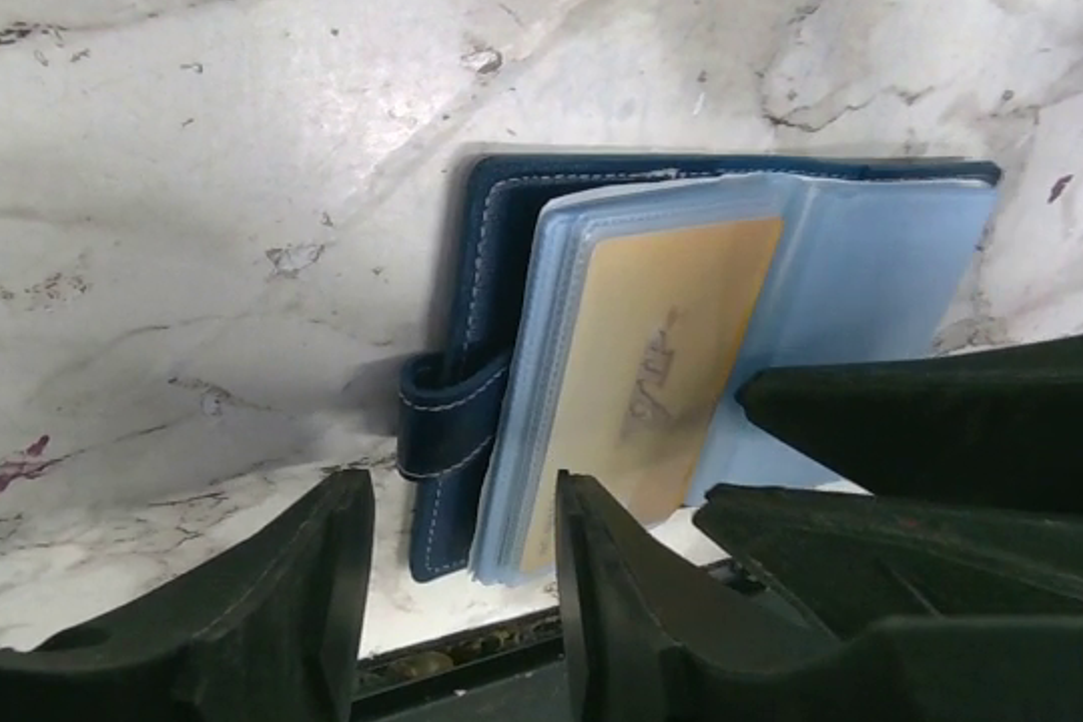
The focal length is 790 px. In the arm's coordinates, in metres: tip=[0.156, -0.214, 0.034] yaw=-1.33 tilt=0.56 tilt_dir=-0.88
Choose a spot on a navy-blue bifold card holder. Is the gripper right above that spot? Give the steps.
Navy-blue bifold card holder: at (454, 386)
Where the gripper would land: (443, 465)
Error right in the picture ≈ 0.006 m
Error up in the picture ≈ 0.013 m
Picture right, in the arm's axes = (cos(yaw), sin(yaw)) = (cos(-1.33), sin(-1.33)) = (0.238, -0.971)
Picture up, in the arm's axes = (-sin(yaw), cos(yaw)) = (0.971, 0.238)
Move = error right · picture right + error up · picture up = 0.006 · (0.238, -0.971) + 0.013 · (0.971, 0.238) = (0.014, -0.003) m
New position = tip + move = (0.156, -0.214) + (0.014, -0.003) = (0.170, -0.217) m
Length of the move = √(0.014² + (-0.003)²) = 0.014 m
Lined up (within 0.02 m)? 0.014 < 0.02, so yes
